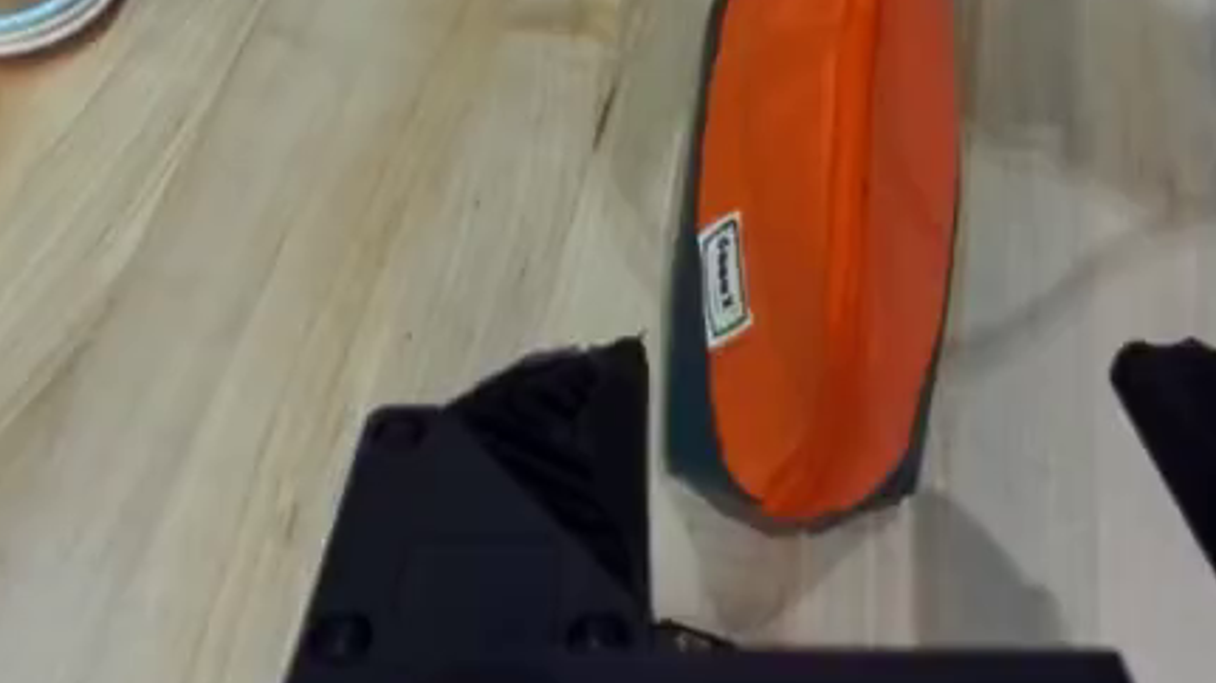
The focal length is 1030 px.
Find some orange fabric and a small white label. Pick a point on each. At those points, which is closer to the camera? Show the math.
Orange fabric: pixel (833, 122), depth ≈ 25.9 cm
Small white label: pixel (720, 238), depth ≈ 29.8 cm
Compare the depths: 25.9 < 29.8
Closer to the camera: orange fabric
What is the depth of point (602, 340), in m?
0.330
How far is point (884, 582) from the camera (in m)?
0.302
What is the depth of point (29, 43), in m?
0.359
